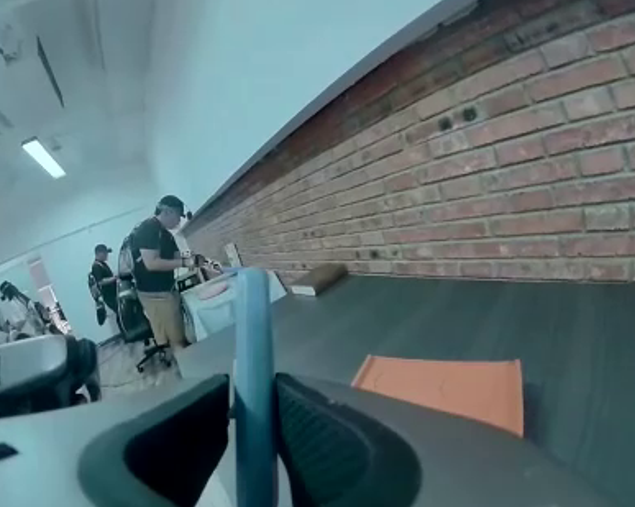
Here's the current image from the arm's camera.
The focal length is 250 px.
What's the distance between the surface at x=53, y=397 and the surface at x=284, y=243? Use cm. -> 140.1
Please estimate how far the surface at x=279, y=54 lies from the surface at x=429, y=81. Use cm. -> 50.3
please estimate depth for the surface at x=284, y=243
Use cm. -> 146.9
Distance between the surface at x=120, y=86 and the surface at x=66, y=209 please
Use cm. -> 255.8
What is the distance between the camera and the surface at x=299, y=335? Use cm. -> 74.3
